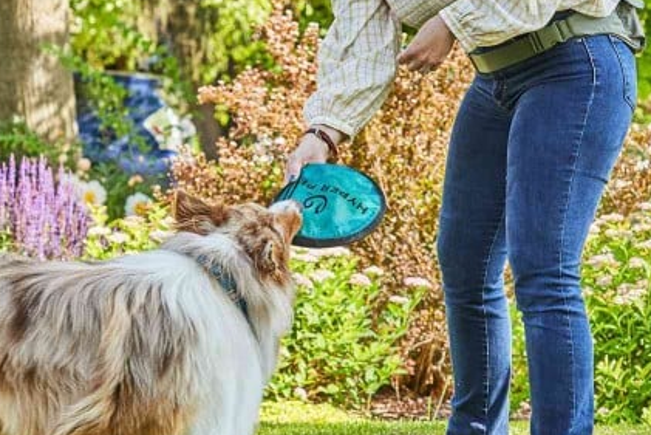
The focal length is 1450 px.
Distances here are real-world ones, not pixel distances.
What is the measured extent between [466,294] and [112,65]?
16.6m

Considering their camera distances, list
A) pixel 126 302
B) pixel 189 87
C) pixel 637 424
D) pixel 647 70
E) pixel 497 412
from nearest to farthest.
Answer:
pixel 126 302 < pixel 497 412 < pixel 637 424 < pixel 647 70 < pixel 189 87

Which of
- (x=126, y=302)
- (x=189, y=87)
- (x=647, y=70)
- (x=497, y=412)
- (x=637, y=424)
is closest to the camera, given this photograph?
(x=126, y=302)

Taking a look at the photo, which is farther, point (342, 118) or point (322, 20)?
point (322, 20)

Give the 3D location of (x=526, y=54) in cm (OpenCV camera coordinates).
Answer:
(58, -47, 426)

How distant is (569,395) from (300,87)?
3.98 m

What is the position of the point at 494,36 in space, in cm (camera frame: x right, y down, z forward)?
(47, -51, 415)

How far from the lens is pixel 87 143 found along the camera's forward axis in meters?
13.8

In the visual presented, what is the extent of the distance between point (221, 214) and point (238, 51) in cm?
1286

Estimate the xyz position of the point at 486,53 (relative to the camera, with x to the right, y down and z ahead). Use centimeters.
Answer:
(47, -48, 435)

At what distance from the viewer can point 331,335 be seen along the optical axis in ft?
23.8

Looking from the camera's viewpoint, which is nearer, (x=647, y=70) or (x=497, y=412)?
(x=497, y=412)

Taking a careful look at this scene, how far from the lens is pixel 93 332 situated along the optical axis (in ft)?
13.0

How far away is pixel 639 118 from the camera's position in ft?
34.4

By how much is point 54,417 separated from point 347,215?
108 cm

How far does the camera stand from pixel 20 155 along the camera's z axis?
10.4 meters

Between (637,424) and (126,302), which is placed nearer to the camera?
(126,302)

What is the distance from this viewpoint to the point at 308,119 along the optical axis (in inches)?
182

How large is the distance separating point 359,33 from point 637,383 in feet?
10.0

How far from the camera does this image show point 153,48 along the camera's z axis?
15158mm

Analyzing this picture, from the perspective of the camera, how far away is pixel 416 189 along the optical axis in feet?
25.5

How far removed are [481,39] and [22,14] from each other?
7.92m

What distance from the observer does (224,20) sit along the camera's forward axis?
54.9ft
